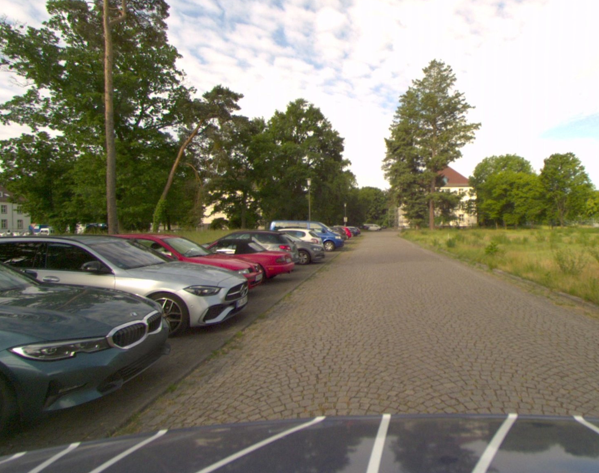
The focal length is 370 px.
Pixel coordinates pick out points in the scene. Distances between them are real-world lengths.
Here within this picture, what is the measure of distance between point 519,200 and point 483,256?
52382mm

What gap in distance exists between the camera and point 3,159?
71488mm

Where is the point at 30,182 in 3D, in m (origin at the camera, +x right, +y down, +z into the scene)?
(-38.25, -8.22, 66.89)

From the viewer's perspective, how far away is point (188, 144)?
163 ft

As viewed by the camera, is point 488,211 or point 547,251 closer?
point 547,251

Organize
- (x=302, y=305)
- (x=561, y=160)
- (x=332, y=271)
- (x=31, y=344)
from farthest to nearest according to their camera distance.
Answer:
(x=561, y=160) > (x=332, y=271) > (x=302, y=305) > (x=31, y=344)

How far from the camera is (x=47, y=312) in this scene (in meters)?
4.24

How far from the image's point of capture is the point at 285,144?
69447 mm

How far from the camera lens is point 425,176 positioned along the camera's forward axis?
57975 millimetres

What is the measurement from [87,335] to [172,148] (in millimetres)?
57675

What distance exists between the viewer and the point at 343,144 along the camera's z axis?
7591cm

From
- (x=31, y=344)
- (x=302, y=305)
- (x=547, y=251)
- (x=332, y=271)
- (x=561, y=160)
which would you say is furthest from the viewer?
(x=561, y=160)

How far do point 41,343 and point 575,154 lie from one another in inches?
2359

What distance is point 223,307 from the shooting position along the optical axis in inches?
244

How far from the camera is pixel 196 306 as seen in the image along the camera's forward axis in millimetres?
5905

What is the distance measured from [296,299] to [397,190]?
61.8 m

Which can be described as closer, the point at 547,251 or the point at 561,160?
the point at 547,251

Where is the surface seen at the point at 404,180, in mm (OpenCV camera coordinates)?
(17840, -9221, 59622)

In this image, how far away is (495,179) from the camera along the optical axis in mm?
62392

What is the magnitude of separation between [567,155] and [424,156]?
78.8ft

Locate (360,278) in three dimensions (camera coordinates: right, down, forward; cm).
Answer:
(207, 132, 1181)

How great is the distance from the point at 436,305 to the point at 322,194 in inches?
2655

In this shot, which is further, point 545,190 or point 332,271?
point 545,190
